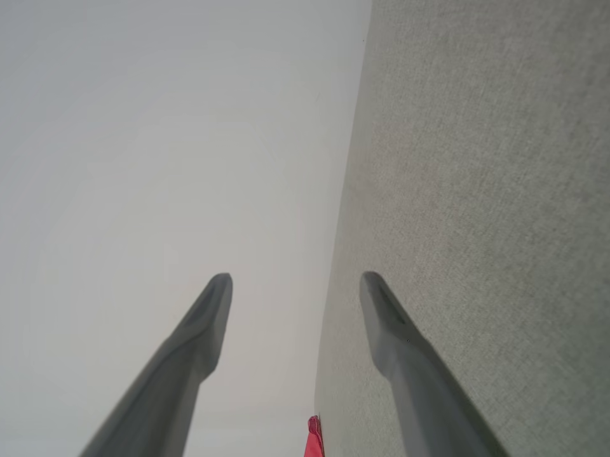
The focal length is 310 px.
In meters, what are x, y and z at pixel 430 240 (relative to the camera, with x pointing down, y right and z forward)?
(0.007, 0.077, 0.197)

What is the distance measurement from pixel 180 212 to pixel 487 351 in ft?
1.88

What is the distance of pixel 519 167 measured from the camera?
5.33 inches

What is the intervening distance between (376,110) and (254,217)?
0.41 metres

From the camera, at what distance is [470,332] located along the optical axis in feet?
0.55

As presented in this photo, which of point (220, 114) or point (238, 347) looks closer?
point (220, 114)

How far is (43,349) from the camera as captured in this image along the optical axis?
2.311 ft

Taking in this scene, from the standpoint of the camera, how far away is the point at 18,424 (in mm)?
809

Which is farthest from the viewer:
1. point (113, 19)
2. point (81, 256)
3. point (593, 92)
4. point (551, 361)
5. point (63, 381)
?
point (63, 381)

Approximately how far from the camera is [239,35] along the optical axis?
0.48 metres

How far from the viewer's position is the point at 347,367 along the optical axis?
37.7cm

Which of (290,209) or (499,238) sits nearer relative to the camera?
(499,238)

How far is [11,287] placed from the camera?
612 millimetres

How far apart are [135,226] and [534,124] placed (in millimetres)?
644

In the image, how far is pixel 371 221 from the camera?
0.954ft

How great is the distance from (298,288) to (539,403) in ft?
2.03

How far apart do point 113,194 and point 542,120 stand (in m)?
0.64

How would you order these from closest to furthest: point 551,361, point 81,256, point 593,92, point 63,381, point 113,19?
1. point 593,92
2. point 551,361
3. point 113,19
4. point 81,256
5. point 63,381

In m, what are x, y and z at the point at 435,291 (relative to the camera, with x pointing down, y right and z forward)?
(0.038, 0.079, 0.194)

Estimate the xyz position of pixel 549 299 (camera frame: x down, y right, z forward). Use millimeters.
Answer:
(28, 95, 125)

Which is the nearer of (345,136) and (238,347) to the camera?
(345,136)

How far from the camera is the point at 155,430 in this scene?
6.1 centimetres

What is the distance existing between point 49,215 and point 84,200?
0.07 metres
